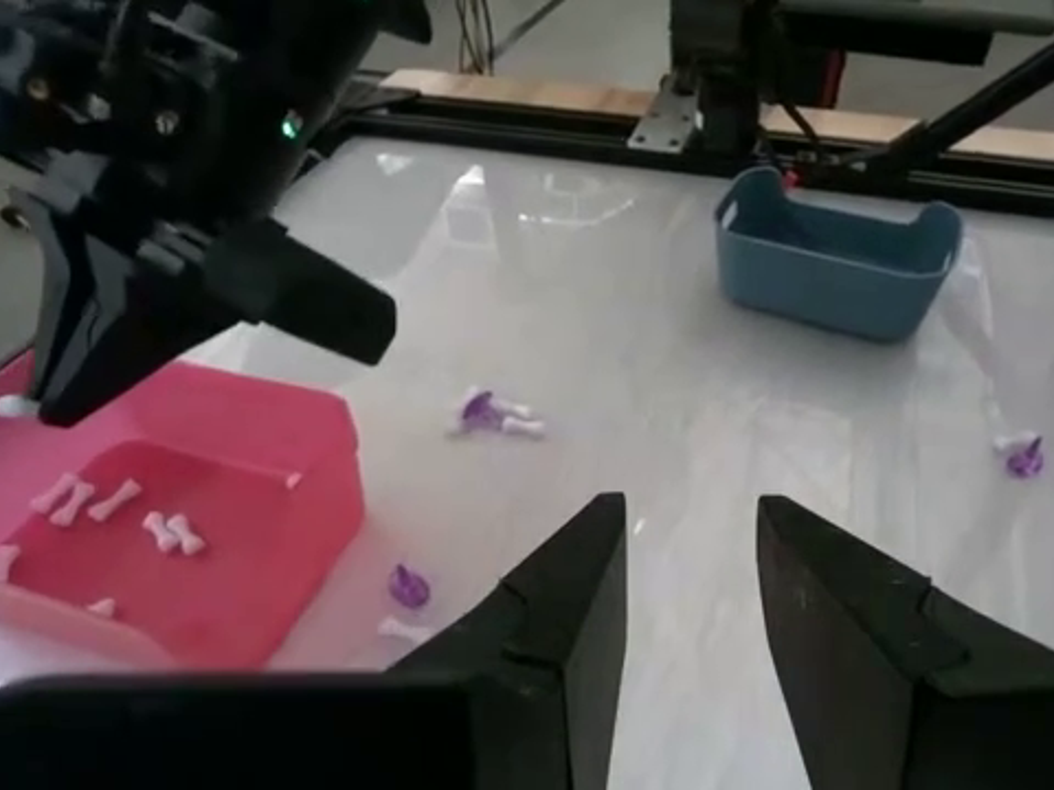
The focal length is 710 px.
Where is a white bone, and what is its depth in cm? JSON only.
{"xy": [128, 492], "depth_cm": 36.6}
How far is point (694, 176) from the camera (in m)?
0.627
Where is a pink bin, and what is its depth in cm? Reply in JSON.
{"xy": [231, 442], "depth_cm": 37.4}
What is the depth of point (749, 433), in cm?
40.7
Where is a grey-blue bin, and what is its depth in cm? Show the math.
Pixel: (826, 266)
Endpoints: (716, 232), (942, 279)
Span in the image = √((942 - 716)² + (279 - 232)²) = 231 px
Physical span ≈ 13.9 cm
Depth = focal length × physical span / span in the image = 710 × 13.9 / 231 = 42.7 cm
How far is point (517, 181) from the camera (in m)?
0.620
